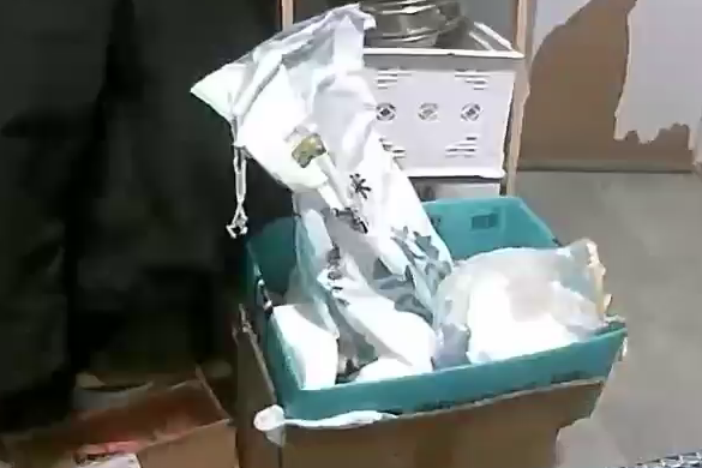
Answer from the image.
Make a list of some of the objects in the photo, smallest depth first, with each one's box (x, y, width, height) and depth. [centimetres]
- white plastic bag: [193, 6, 261, 366]; 63.5 cm
- white plastic bag: [437, 239, 171, 126]; 70.3 cm
- white storage basket: [365, 24, 157, 156]; 83.6 cm
- teal plastic basket: [245, 197, 380, 223]; 86.8 cm

